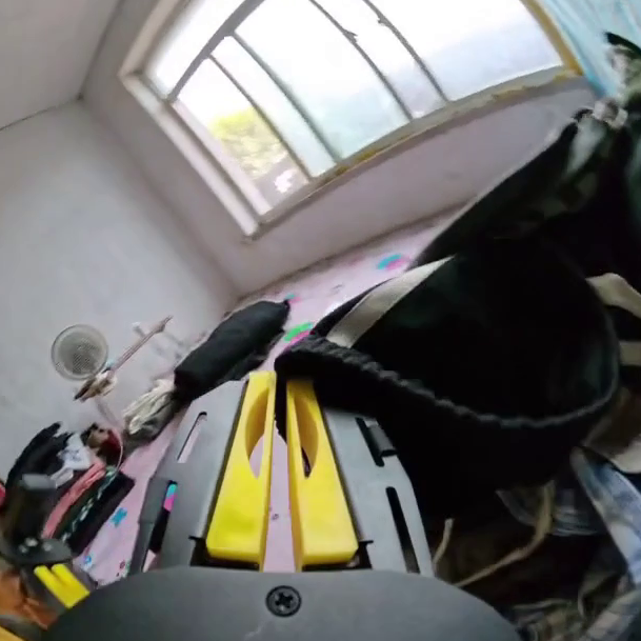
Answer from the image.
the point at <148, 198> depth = 8.0 feet
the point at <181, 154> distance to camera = 7.3 feet
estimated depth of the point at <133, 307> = 7.0 feet
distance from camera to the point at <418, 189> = 5.9 feet
